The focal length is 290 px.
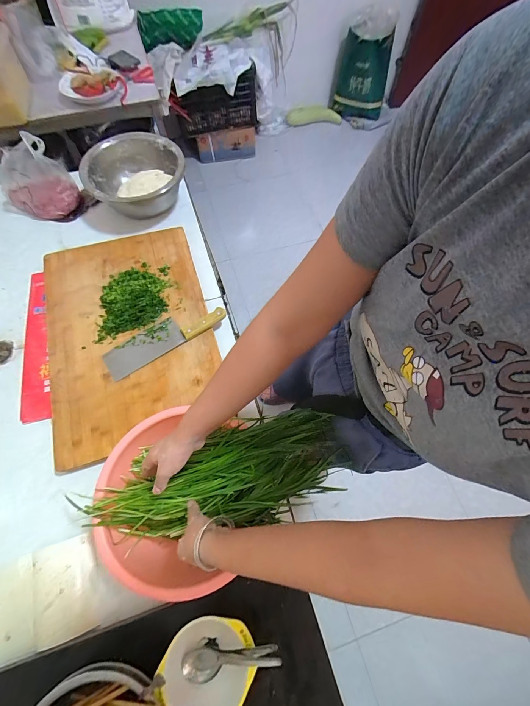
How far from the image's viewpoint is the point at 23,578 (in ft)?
1.707

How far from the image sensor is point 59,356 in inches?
26.86

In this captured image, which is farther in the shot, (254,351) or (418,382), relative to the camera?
(254,351)

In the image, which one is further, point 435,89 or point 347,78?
point 347,78

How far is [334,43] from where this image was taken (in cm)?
174.8

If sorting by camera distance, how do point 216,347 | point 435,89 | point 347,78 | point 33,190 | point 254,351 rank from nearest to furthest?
point 435,89, point 254,351, point 216,347, point 33,190, point 347,78

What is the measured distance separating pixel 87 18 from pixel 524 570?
2.163 meters

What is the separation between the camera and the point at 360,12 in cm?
160.4

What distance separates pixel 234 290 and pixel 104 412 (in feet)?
3.644

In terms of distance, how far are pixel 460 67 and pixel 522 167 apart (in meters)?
0.071

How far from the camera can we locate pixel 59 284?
30.28 inches

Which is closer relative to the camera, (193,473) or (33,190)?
(193,473)

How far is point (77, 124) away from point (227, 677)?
1.626 meters

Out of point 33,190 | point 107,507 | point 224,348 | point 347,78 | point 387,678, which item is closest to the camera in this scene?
point 107,507

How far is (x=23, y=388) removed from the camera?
672 mm

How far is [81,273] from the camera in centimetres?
77.9

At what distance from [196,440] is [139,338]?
1.203ft

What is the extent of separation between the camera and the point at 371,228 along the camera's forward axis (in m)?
0.241

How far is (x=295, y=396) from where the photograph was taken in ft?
2.668

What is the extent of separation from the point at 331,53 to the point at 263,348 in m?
2.318

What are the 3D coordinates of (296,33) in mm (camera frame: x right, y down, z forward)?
(157, -1593, 1523)

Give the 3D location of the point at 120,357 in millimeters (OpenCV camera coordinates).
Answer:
(-330, 14, 677)

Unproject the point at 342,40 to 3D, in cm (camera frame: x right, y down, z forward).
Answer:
(43.5, -174.5, 170.2)
